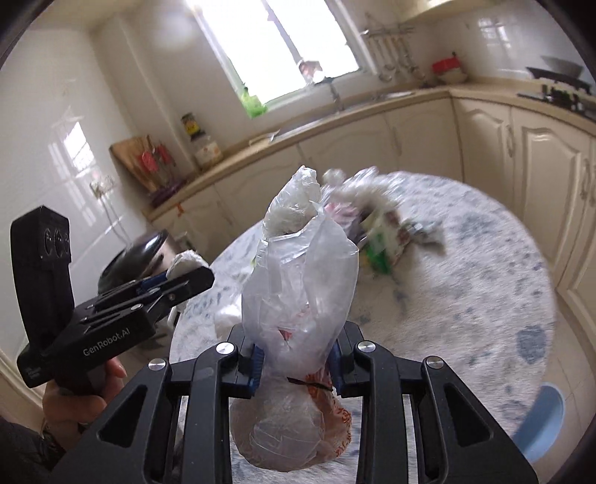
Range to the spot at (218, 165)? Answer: 1.203 m
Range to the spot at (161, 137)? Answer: 1.239 m
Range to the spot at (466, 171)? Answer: 0.964 m
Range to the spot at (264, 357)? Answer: 0.084 m
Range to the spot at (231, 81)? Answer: 1.209 m
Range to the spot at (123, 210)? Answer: 0.956 m
